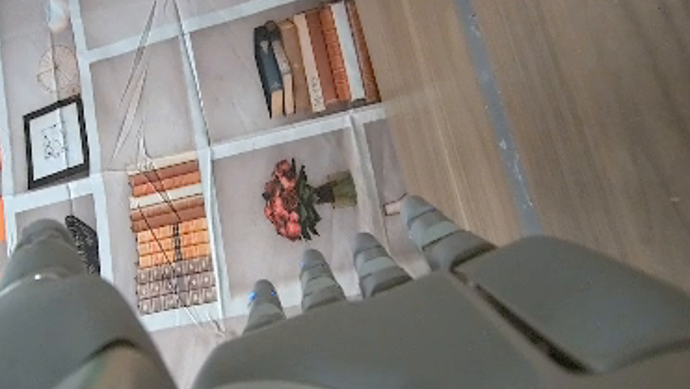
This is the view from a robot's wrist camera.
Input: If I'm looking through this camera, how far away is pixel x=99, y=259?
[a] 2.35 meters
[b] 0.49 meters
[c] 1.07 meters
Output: [b]
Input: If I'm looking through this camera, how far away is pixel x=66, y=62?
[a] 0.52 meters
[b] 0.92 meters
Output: [a]
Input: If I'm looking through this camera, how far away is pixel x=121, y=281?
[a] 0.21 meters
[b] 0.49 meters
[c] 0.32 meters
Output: [b]
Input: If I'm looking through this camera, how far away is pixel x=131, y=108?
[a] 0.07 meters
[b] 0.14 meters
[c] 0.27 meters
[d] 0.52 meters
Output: [d]
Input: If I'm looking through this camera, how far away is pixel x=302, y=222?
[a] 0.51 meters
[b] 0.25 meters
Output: [a]
